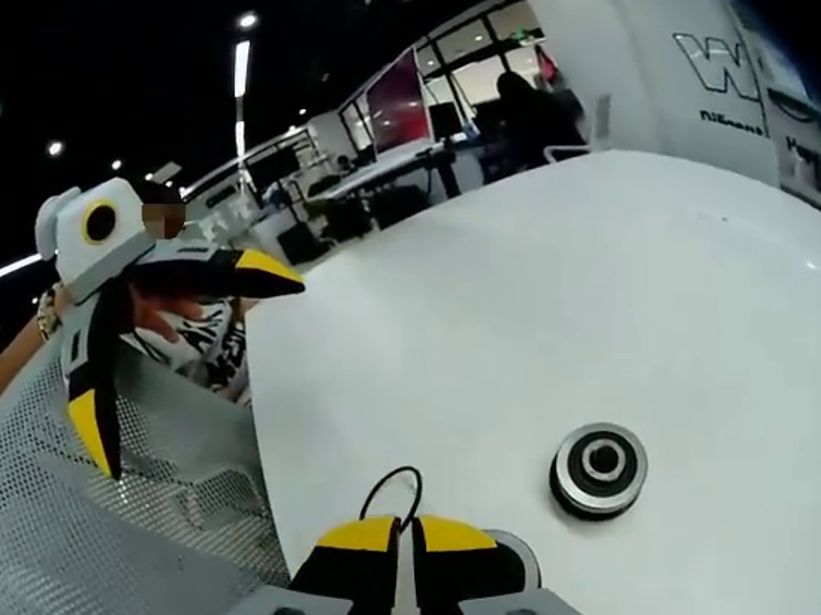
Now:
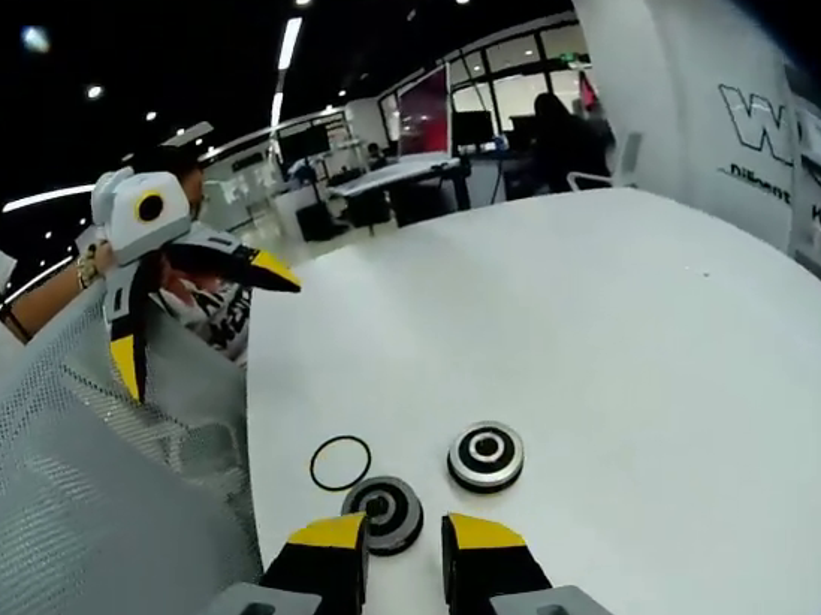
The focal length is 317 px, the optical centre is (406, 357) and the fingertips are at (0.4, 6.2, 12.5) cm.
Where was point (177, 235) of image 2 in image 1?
[140, 254]
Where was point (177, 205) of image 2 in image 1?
[132, 215]
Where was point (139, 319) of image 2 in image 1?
[106, 368]
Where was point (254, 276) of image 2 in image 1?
[243, 282]
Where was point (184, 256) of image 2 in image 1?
[153, 278]
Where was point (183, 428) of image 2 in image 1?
[187, 486]
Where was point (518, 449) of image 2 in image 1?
[640, 459]
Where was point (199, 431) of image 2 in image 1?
[211, 483]
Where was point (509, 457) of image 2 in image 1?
[632, 471]
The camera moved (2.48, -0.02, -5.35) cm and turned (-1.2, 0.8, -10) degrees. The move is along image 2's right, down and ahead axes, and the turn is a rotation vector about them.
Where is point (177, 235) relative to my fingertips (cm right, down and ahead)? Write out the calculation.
In image 1: (140, 254)
Lens distortion: too large to triangulate
Depth by eye ≈ 19.9 cm
Right of the camera ≈ -19.2 cm
Down from the camera ≈ -10.2 cm
From the fingertips = (right, down, depth) - fingertips = (-19.2, -10.2, 19.9) - (0.4, 6.2, 12.5) = (-19.6, -16.4, 7.4) cm
Between the fingers? no
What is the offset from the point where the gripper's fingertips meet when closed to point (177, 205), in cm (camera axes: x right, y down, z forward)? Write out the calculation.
In image 1: (132, 215)
Lens distortion: too large to triangulate
Depth by eye ≈ 18.3 cm
Right of the camera ≈ -18.5 cm
Down from the camera ≈ -12.3 cm
From the fingertips = (right, down, depth) - fingertips = (-18.5, -12.3, 18.3) - (0.4, 6.2, 12.5) = (-18.9, -18.5, 5.8) cm
Between the fingers? no
